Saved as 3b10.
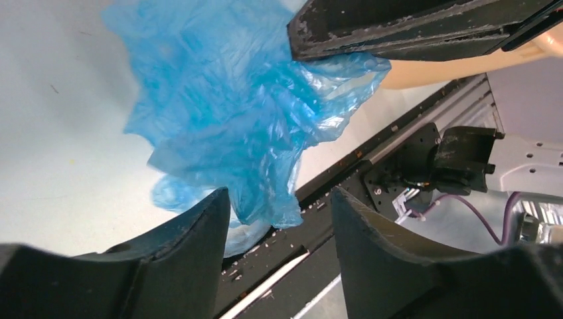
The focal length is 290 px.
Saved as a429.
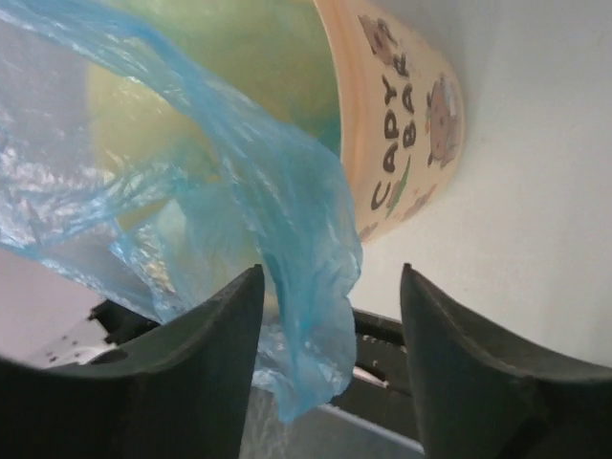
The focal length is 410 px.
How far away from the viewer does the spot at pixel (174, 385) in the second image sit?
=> Roughly 6.9 cm
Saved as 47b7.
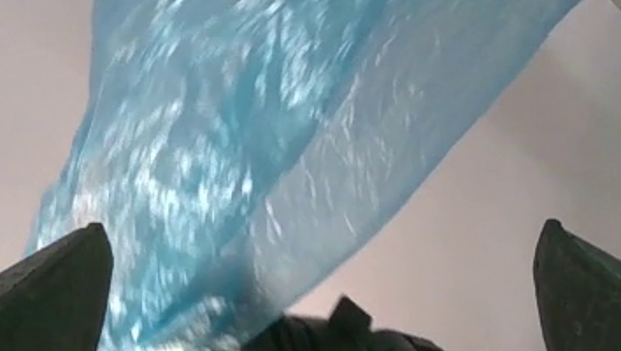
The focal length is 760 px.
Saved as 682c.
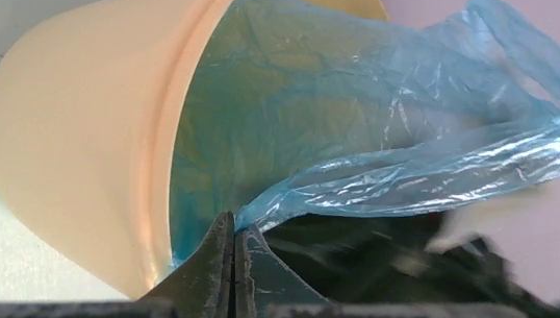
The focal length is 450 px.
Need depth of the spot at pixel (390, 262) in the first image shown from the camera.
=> Roughly 6.9 cm
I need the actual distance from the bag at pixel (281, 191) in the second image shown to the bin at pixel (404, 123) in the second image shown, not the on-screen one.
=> Roughly 13.3 cm
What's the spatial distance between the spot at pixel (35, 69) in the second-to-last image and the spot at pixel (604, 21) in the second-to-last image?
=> Roughly 60.6 cm
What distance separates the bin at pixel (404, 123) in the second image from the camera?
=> Roughly 24.7 cm
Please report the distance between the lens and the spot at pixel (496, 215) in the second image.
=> Roughly 38.6 cm
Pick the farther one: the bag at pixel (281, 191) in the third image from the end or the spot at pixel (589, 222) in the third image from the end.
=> The spot at pixel (589, 222) in the third image from the end
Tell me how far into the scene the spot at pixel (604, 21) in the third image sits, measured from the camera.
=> Roughly 82.9 cm
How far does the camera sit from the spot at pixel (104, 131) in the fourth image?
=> Roughly 19.7 cm
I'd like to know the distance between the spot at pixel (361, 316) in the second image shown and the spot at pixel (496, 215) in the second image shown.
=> Roughly 20.5 cm
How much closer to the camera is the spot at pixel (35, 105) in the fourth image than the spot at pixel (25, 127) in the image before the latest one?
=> 50.2 cm
